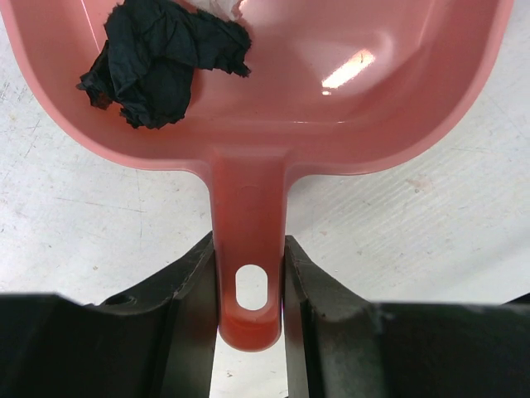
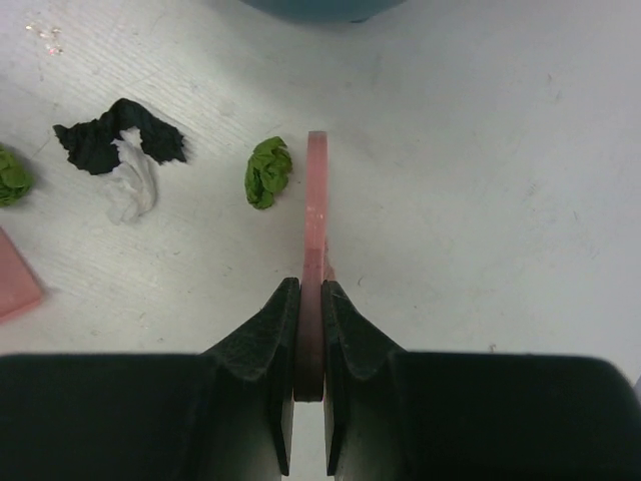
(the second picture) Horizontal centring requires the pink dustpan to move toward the right.
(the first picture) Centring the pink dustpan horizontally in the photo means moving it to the left.
